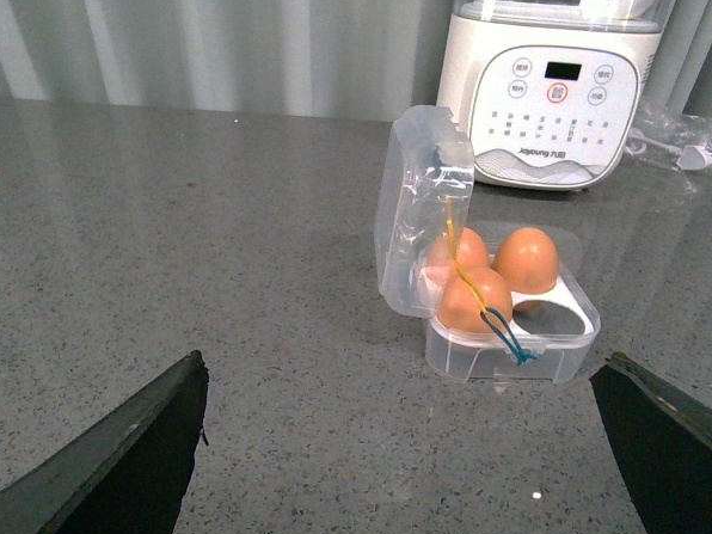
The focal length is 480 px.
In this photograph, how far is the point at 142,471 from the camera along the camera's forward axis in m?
0.075

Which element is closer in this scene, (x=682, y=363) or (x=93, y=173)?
(x=682, y=363)

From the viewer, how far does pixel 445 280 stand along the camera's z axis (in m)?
0.269

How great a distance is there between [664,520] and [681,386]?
0.826ft

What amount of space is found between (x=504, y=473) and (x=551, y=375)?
76 millimetres

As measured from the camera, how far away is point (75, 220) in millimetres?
422

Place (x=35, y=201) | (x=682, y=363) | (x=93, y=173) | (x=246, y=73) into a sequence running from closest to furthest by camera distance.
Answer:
(x=682, y=363) → (x=35, y=201) → (x=93, y=173) → (x=246, y=73)

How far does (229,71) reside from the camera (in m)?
0.719

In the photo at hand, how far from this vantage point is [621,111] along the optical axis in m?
0.452

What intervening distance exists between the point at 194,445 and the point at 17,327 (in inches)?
10.77

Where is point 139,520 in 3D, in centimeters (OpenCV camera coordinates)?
(-3.5, 4.0, 7.5)

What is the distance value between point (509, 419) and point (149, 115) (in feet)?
2.233

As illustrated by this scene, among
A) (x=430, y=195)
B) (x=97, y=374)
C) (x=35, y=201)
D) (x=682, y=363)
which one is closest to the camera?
(x=430, y=195)

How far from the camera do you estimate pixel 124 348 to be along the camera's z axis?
0.287 metres

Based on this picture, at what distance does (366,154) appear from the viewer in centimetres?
61.2

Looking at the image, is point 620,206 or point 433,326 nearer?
point 433,326

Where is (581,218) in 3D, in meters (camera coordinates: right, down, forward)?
(0.230, -0.050, 0.485)

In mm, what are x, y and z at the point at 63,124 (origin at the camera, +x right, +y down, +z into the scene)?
(-403, -196, 655)

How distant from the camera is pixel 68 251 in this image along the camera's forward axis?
37.7 cm

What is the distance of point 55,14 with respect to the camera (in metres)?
0.684

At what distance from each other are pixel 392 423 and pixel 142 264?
0.234m

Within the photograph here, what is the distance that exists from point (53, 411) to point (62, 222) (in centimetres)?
23.0
